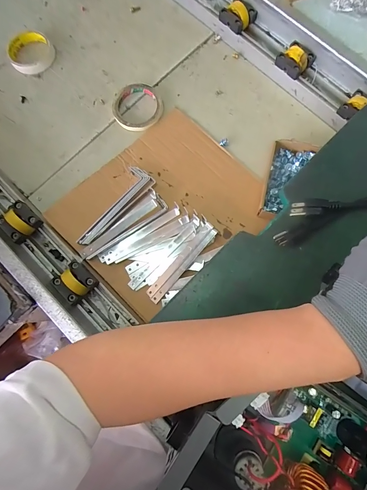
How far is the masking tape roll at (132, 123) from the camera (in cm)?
55.7
